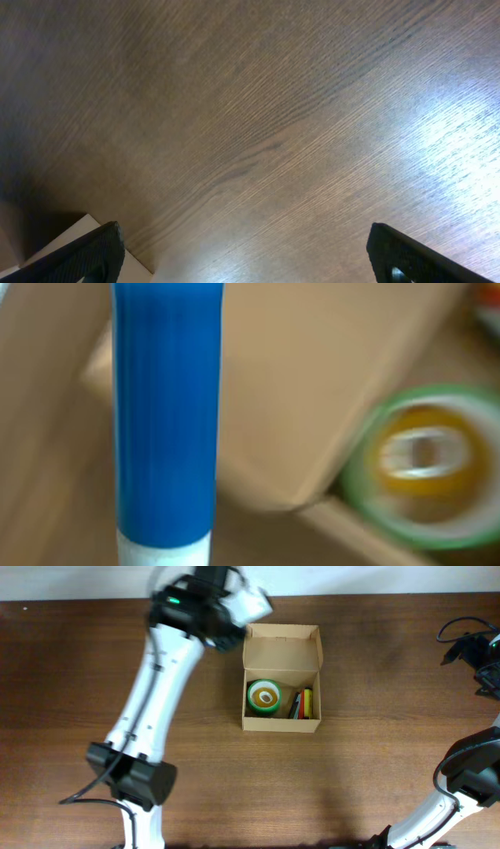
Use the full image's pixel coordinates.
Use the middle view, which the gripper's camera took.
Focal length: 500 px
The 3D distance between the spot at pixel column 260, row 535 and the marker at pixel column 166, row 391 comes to 30.1 cm.
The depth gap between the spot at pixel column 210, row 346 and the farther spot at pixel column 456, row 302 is 27.6 cm.
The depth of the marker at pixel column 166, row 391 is 6.7 cm.
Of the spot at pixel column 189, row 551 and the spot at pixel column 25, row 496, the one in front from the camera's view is the spot at pixel column 189, row 551.
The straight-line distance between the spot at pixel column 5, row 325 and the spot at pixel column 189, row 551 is 40.0 cm.
